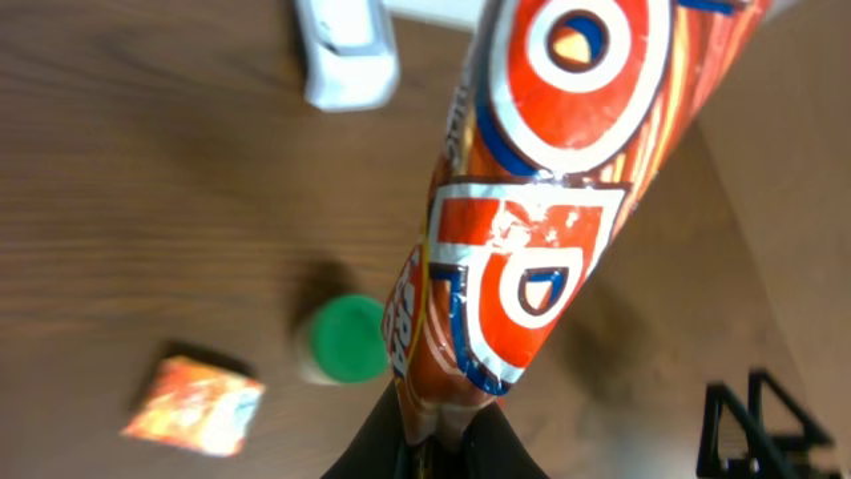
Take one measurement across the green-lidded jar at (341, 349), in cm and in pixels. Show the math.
Physical size ~ 6.2 cm
Edge pixels: (336, 298), (345, 383)
Size in pixels = sqrt((345 - 336)**2 + (383 - 298)**2) = 85 px
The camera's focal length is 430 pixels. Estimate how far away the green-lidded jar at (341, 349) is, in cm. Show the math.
Depth = focal length * physical size / size in pixels = 430 * 6.2 / 85 = 31.4 cm
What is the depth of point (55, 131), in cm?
34.1
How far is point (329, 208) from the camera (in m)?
0.439
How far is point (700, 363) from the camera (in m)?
0.668
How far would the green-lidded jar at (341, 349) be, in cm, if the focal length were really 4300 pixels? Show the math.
Depth = focal length * physical size / size in pixels = 4300 * 6.2 / 85 = 313.6 cm
